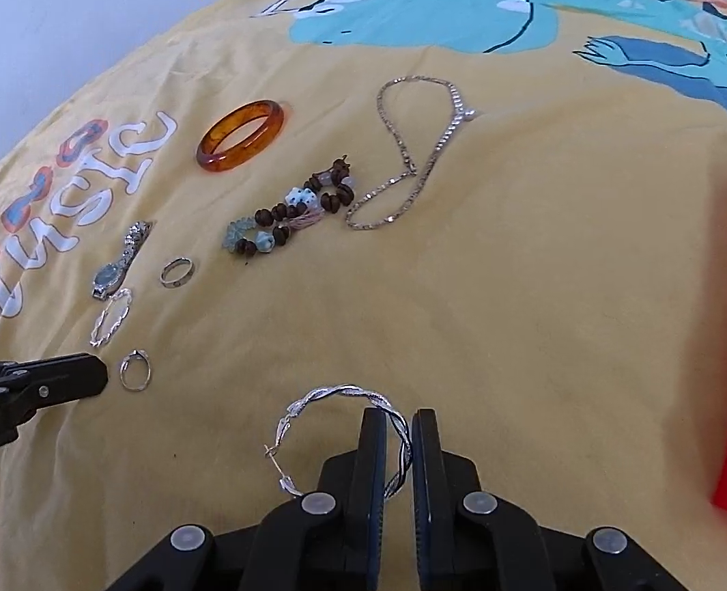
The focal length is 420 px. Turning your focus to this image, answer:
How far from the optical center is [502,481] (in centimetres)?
12.6

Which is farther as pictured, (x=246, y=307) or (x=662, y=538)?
(x=246, y=307)

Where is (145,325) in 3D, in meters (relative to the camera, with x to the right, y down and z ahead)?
(-0.116, 0.015, 0.202)

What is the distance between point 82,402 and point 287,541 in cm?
17.6

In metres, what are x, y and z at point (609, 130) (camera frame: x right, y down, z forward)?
(0.153, -0.107, 0.219)

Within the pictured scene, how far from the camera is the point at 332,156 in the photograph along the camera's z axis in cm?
25.1

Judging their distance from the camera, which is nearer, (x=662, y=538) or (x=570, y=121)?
(x=662, y=538)

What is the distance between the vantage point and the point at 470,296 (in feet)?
0.56

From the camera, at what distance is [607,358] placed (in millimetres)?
143

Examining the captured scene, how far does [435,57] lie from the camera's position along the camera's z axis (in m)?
0.31

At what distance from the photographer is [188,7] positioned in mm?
1478

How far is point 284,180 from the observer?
24.7cm

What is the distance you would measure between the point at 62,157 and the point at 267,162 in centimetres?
32.7

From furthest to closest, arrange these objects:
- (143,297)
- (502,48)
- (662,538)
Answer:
(502,48) → (143,297) → (662,538)

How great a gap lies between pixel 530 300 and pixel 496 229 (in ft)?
0.14

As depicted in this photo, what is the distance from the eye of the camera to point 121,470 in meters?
0.15

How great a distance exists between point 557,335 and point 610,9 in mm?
492
